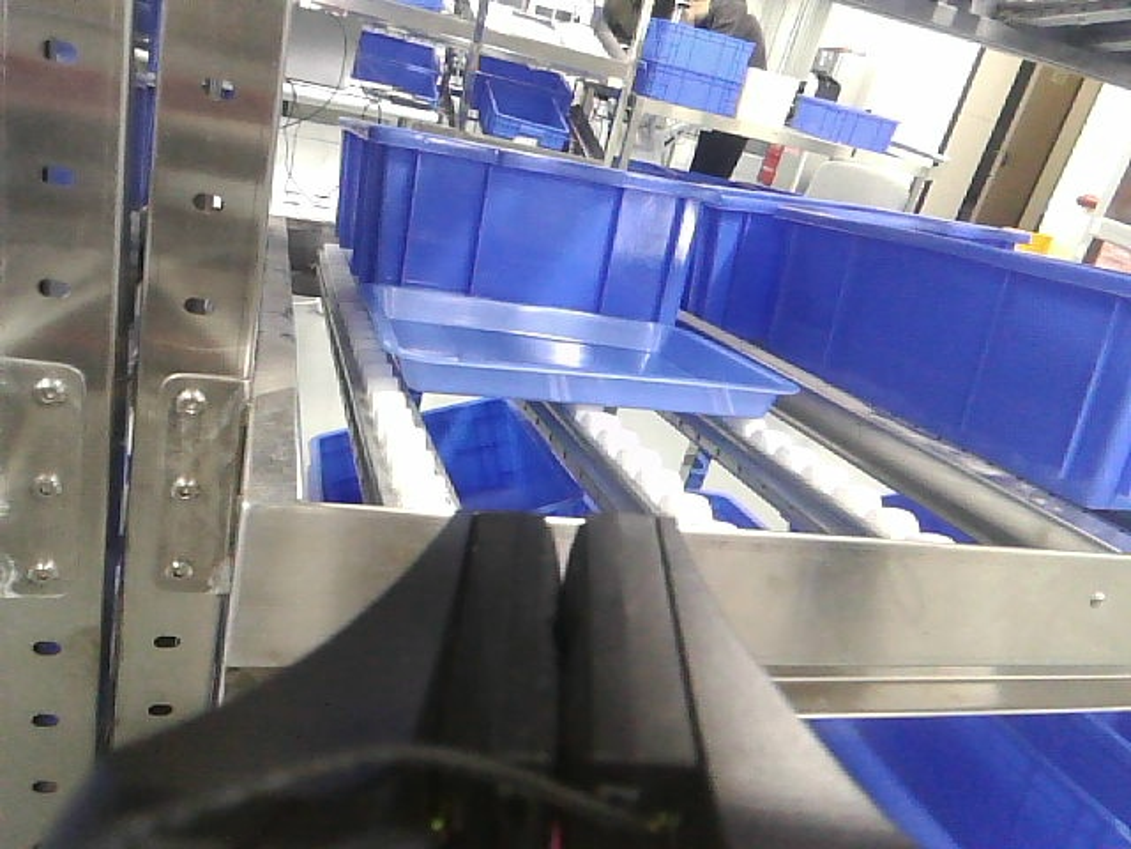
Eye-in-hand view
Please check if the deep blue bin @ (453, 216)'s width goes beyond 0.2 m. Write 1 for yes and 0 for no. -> 0
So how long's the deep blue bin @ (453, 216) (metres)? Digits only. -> 0.340
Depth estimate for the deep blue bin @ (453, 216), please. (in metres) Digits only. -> 0.846
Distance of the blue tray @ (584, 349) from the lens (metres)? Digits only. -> 0.858
